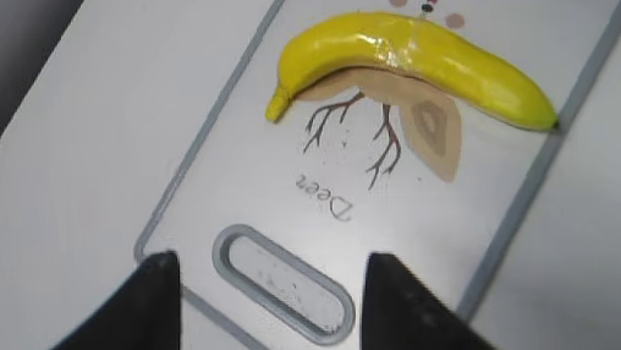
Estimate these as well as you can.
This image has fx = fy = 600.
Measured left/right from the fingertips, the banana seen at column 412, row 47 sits 3.7 inches to the right.
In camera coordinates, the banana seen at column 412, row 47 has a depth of 15.1 inches.
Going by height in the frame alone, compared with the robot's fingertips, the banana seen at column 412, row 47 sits higher.
